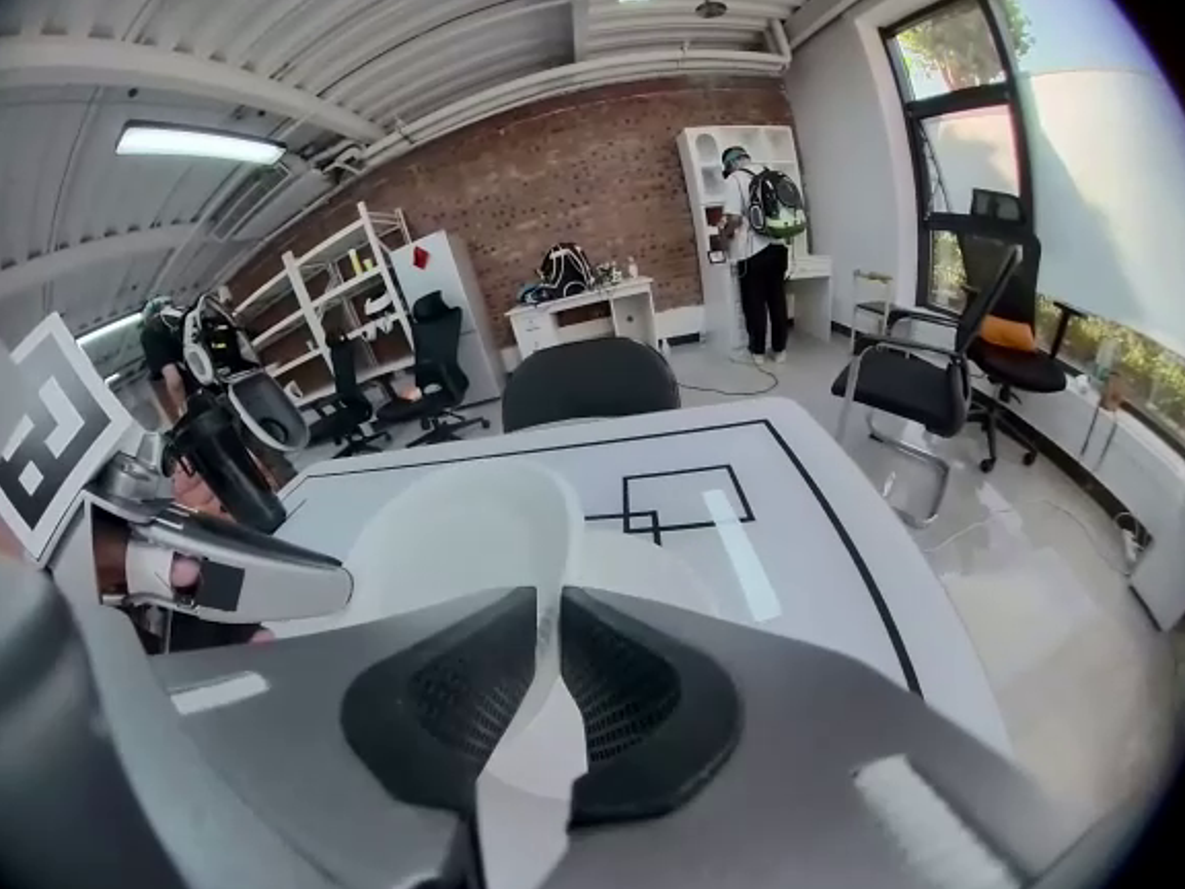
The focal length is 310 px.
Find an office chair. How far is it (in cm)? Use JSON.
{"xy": [591, 381], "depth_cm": 70.4}
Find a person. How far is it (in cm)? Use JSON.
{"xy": [762, 243], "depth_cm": 166.6}
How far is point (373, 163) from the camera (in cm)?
204.4
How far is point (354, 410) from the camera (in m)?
2.333
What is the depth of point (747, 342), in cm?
219.1
